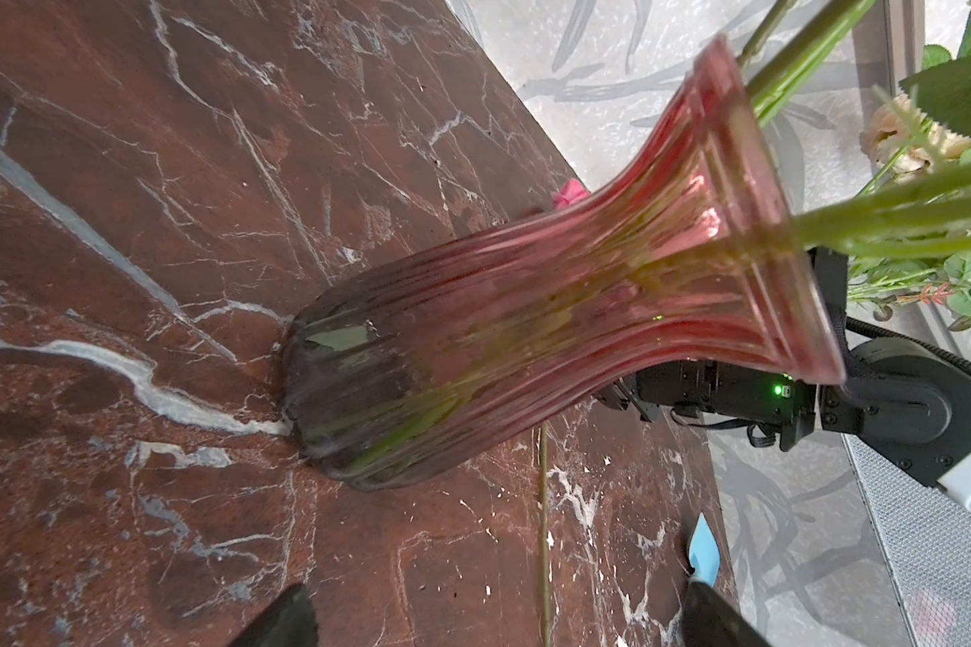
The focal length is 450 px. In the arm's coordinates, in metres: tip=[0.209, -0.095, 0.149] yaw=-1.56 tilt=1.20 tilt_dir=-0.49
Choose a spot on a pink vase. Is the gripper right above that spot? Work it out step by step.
Pink vase: at (518, 339)
Where the gripper would land: (199, 614)
Offset right in the picture: about 0.028 m
Offset up in the picture: about 0.077 m
Picture right, in the arm's axes = (cos(yaw), sin(yaw)) = (cos(-1.56), sin(-1.56)) = (0.011, -1.000)
Picture up, in the arm's axes = (-sin(yaw), cos(yaw)) = (1.000, 0.011)
Move = offset right * picture right + offset up * picture up = 0.028 * (0.011, -1.000) + 0.077 * (1.000, 0.011) = (0.077, -0.027) m
Target = tip + move = (0.209, -0.095) + (0.077, -0.027) = (0.286, -0.122) m
Distance to move = sqrt(0.077^2 + (-0.027)^2) = 0.082 m
Lined up (within 0.02 m)? 0.082 >= 0.02, so no
